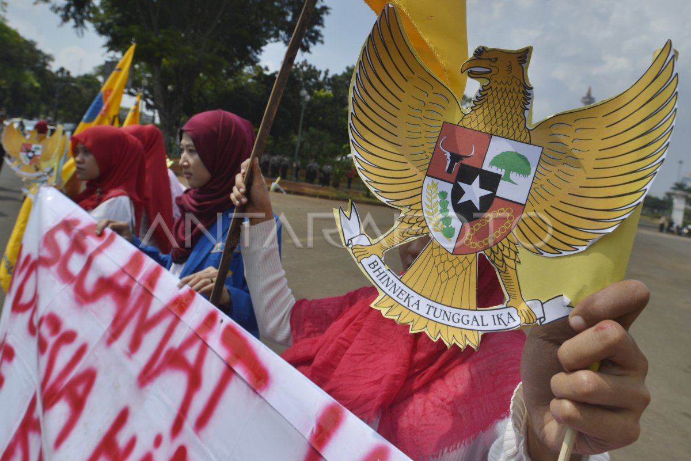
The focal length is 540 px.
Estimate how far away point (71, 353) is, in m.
1.13
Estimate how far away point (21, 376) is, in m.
1.19
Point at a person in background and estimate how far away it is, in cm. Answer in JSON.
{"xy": [208, 211], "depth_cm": 146.1}
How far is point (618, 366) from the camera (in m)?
0.60
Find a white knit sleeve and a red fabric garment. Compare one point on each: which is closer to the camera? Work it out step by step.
White knit sleeve: at (266, 281), depth ≈ 108.4 cm
Red fabric garment: at (222, 167), depth ≈ 152.3 cm
Depths: 108.4 < 152.3
Answer: white knit sleeve
